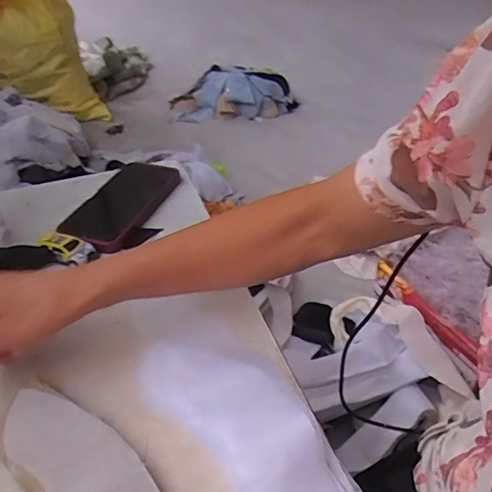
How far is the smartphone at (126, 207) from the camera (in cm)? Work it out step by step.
Opposite edges: (87, 242), (171, 168)
Real span across the view: about 13.5 cm
Span in pixels = sqrt((171 - 87)^2 + (242 - 168)^2) = 112 px
Focal length: about 480 px
Depth = focal length * real span / span in pixels = 480 * 13.5 / 112 = 57.9 cm
